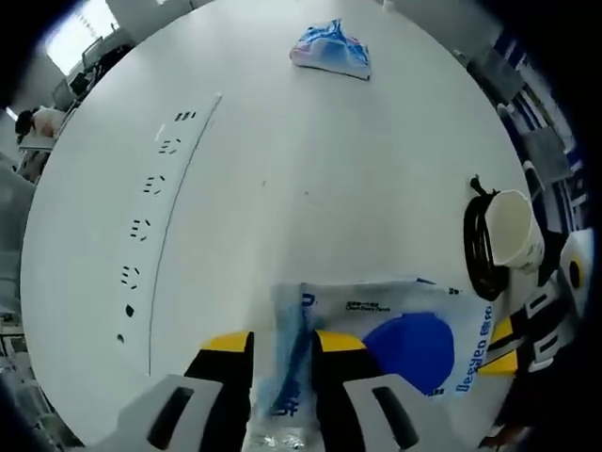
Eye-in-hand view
How far from the camera would you say the white round table located at (309, 179) is (inches)? Answer in a sentence. Answer: Along the camera's viewing axis, the white round table located at (309, 179) is 6.1 inches out.
camera to the surface at (295, 220) distance pls
Answer in inches. Answer in a sentence. Answer: The distance from the camera to the surface at (295, 220) is 5.9 inches.
how far is it the surface at (280, 178) to the white round table located at (309, 179)
Answer in inches. Answer in a sentence. Answer: The vector from the surface at (280, 178) to the white round table located at (309, 179) has a length of 0.9 inches.
How far is the surface at (430, 330) from me, looking through this camera (inches)? Answer in a sentence. Answer: The depth of the surface at (430, 330) is 4.5 inches.
